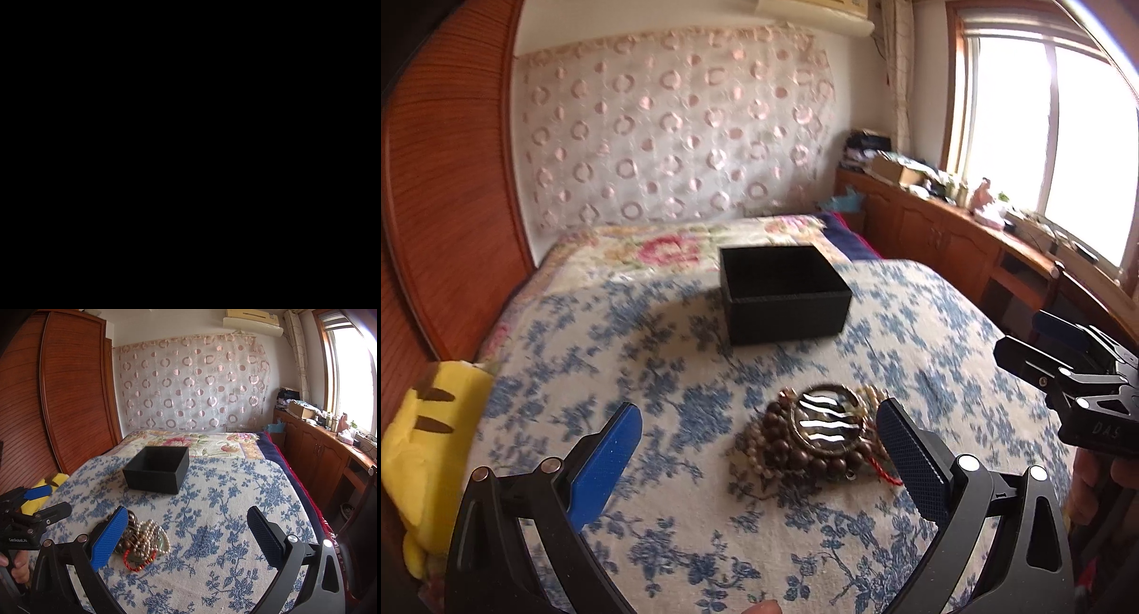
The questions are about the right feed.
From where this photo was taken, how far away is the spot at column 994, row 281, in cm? 106.4 centimeters
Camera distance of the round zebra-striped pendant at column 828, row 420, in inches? 8.0 inches
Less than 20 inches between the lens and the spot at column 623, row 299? yes
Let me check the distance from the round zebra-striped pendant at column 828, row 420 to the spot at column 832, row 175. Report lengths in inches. 91.7 inches
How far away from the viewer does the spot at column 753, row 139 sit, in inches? 70.7 inches
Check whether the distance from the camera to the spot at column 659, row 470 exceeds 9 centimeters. yes
